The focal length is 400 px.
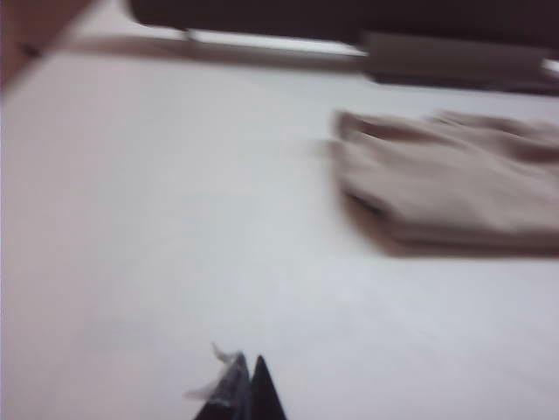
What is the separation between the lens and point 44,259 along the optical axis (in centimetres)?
31.9

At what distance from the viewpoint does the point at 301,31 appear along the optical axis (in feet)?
2.359

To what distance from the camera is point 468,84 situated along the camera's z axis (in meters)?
0.695

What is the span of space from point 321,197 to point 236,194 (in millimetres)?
89

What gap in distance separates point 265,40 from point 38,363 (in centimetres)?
69.9

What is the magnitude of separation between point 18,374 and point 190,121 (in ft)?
1.132

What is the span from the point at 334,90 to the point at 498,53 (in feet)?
1.154

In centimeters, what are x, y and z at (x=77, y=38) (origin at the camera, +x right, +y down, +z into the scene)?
(-37.3, -30.8, 70.9)

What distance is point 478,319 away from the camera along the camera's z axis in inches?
12.15

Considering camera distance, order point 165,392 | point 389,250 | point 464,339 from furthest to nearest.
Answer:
point 389,250 → point 464,339 → point 165,392

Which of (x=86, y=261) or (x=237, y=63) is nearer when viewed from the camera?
(x=86, y=261)

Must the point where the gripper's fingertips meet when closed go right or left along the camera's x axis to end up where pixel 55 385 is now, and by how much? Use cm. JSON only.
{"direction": "left", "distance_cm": 13.3}

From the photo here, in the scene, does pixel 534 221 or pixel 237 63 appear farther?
pixel 237 63

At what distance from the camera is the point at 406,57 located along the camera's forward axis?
0.732 meters

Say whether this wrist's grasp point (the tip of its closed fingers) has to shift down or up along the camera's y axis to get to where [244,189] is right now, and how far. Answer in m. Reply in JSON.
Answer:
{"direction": "up", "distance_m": 0.060}

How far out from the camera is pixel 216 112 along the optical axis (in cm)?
53.7

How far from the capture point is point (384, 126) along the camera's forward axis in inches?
18.10

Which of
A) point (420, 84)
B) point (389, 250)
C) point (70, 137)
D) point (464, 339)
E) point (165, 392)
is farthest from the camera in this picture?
point (420, 84)

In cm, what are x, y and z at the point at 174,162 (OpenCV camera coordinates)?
(-12.4, -5.4, 43.8)

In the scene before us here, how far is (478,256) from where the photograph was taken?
36.1 cm

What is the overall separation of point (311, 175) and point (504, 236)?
0.198 meters

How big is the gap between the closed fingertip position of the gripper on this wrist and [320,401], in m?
0.179

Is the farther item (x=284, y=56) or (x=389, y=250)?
(x=284, y=56)

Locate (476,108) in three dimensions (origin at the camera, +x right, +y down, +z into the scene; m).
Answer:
(0.293, -0.158, 0.616)

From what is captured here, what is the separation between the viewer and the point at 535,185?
0.419m

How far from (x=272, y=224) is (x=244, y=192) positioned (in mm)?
54

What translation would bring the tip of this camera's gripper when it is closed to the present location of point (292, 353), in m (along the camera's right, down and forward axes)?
(0.013, 0.060, 0.180)
